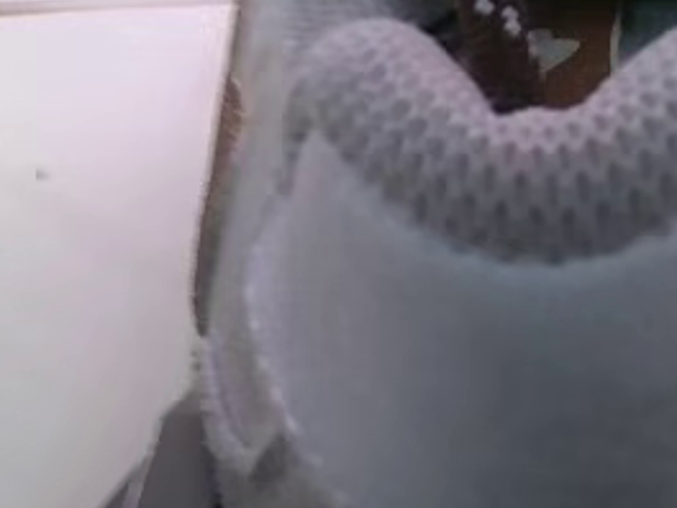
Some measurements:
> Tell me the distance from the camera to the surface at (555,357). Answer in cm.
5.4 cm.
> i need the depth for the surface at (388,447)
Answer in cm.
5.6 cm.
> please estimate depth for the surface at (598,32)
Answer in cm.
7.7 cm.
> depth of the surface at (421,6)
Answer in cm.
7.3 cm.
